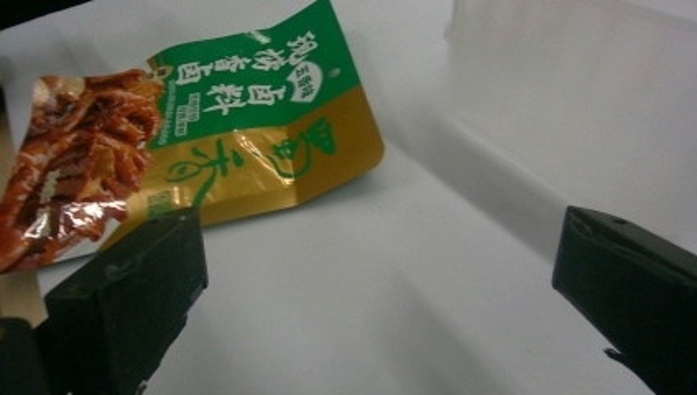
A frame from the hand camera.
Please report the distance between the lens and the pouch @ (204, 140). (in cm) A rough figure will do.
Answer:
Around 21 centimetres
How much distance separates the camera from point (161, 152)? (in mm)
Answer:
Around 206 millimetres
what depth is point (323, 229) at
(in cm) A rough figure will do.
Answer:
Around 18 centimetres
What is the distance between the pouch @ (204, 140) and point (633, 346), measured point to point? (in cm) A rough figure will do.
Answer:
Around 21 centimetres
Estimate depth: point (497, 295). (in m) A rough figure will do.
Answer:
Around 0.15 metres
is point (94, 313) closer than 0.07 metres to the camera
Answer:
Yes
